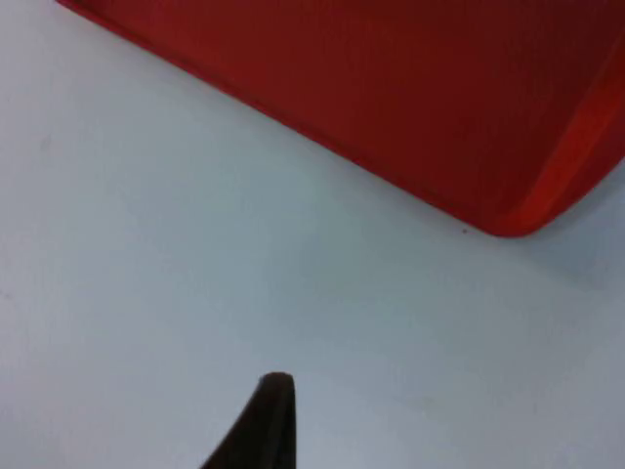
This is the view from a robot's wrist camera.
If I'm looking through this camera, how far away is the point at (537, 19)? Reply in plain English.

The z-distance from the camera to the point at (537, 19) is 36.5 cm.

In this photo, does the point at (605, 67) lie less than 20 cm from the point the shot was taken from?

No

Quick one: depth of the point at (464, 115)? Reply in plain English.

Seen from the camera, the point at (464, 115) lies at a depth of 35.7 cm.

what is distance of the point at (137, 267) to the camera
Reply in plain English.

The depth of the point at (137, 267) is 35.8 cm.

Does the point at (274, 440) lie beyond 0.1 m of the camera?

No

